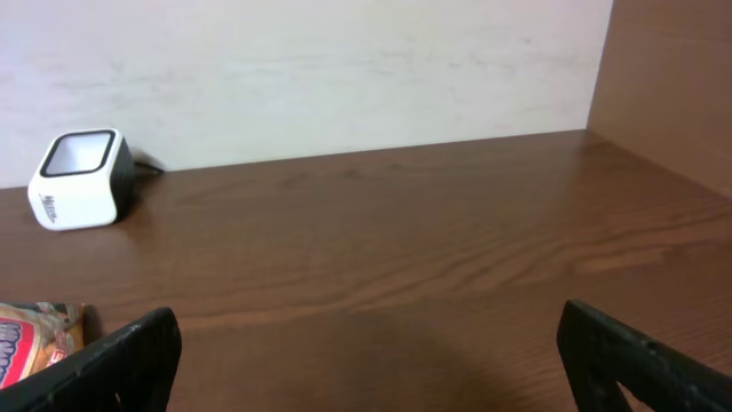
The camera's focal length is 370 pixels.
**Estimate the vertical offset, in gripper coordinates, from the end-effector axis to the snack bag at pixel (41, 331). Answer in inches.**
down 4.4 inches

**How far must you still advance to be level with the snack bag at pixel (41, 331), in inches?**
~4.7 inches

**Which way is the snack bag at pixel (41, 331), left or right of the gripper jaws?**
left

